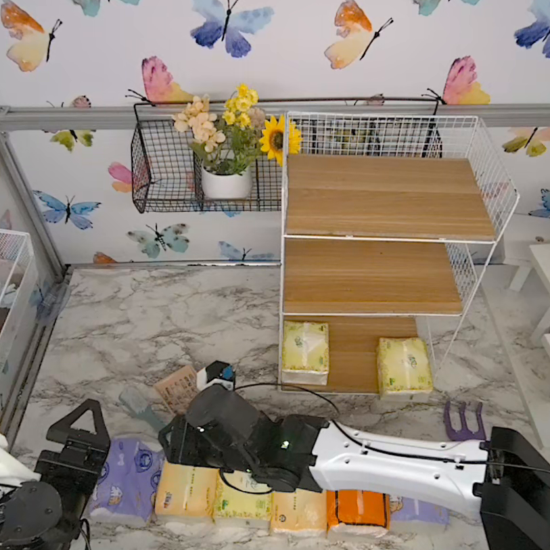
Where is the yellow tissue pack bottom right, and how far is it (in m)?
(404, 362), 0.988 m
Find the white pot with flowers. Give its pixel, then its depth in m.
(233, 138), 0.878 m
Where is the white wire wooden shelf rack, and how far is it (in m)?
(391, 226), 0.709 m
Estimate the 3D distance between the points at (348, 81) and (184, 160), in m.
0.332
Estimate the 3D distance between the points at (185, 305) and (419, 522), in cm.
65.9
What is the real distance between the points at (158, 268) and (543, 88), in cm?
88.7
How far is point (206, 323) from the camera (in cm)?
113.2
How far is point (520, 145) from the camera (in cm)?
102.5
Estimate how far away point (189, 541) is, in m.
0.839
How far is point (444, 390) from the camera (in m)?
1.016
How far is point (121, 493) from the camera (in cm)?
85.1
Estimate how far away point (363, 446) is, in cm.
54.1
